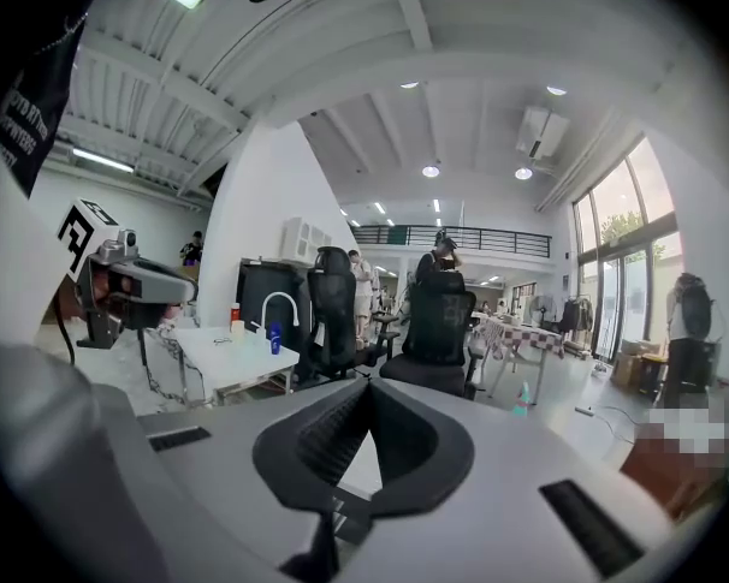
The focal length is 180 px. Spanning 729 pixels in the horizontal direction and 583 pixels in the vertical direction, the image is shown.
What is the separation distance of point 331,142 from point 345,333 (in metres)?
7.003

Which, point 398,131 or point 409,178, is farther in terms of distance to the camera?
point 409,178

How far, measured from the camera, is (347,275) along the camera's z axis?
1.102 meters

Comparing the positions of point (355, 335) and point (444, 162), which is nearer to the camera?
point (355, 335)

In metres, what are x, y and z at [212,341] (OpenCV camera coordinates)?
(-0.950, 0.317, 0.930)

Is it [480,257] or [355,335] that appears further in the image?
[480,257]

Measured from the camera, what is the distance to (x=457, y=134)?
382.0 centimetres

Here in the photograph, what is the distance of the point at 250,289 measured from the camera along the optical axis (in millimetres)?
1391

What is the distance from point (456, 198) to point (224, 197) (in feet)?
22.252

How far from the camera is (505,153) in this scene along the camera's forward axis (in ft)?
12.096

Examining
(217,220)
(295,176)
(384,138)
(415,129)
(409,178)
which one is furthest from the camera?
(409,178)

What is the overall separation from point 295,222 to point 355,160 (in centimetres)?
513.0

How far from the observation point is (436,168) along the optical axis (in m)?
4.687

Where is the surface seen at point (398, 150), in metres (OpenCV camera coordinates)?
(1.138, -4.785, 5.186)

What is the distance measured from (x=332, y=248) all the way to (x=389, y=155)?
6623 millimetres

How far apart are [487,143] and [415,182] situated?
9.349ft

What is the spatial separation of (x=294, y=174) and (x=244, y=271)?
2.198 metres

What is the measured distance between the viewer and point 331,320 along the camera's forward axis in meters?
1.201

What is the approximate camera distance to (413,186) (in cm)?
611.1

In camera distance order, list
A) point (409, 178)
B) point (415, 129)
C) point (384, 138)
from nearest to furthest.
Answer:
point (415, 129)
point (384, 138)
point (409, 178)

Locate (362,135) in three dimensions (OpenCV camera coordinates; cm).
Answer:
(-9.5, -528.2, 500.4)

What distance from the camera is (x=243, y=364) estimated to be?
78.3 centimetres

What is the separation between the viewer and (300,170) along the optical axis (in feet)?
9.070
